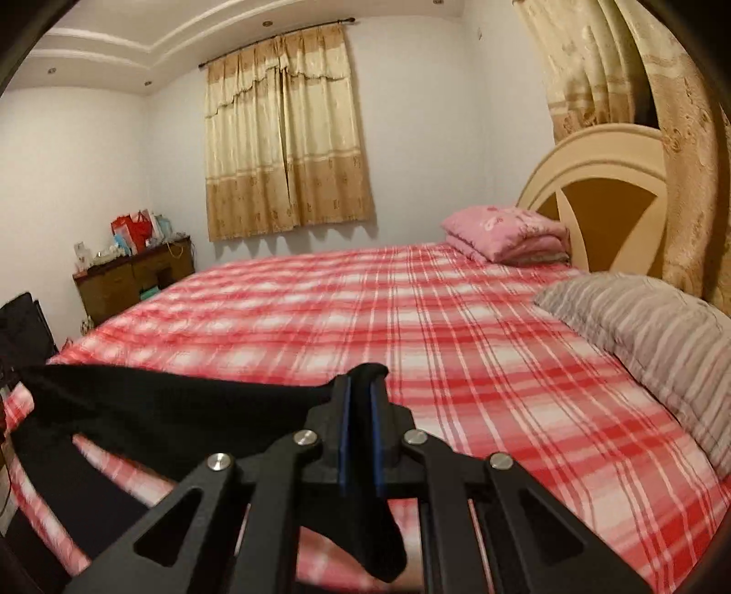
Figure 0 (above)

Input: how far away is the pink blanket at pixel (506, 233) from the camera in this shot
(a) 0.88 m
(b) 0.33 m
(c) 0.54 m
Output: (a)
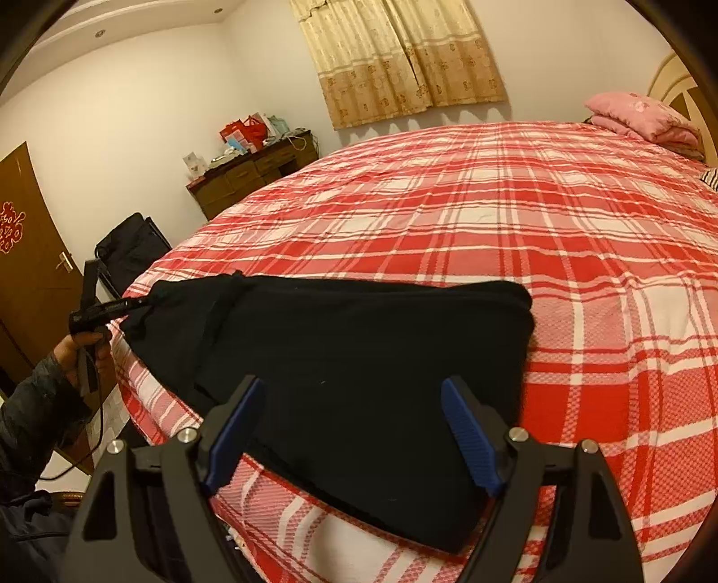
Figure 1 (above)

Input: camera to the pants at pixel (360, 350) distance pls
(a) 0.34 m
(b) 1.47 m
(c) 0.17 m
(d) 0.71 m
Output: (c)
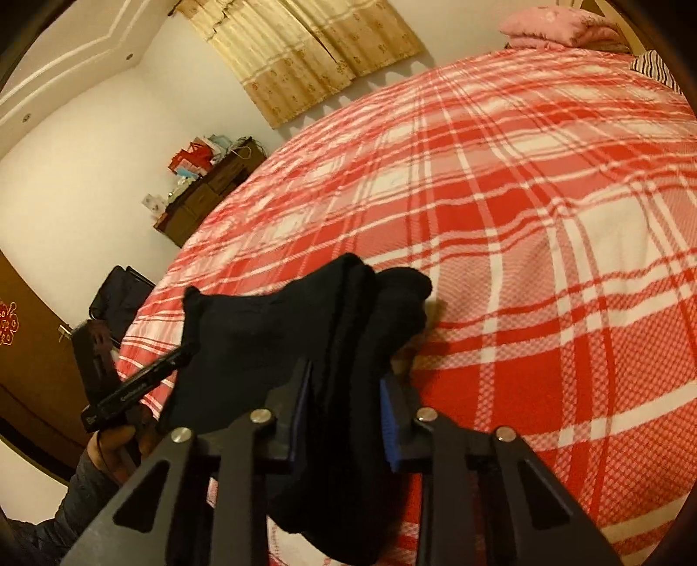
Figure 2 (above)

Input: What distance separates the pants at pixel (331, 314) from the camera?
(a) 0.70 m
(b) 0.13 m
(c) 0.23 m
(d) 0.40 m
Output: (b)
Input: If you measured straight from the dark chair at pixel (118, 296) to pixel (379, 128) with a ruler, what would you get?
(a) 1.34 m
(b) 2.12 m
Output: (b)
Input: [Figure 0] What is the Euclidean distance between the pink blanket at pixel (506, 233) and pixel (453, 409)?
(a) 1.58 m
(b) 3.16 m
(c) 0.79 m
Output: (c)
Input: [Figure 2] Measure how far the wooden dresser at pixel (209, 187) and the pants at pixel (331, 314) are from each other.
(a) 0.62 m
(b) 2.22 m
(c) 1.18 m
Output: (b)
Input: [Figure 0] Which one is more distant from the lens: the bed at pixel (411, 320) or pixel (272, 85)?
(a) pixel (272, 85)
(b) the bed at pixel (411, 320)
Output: (a)
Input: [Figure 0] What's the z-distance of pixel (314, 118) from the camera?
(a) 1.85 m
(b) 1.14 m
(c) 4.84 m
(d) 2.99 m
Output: (a)
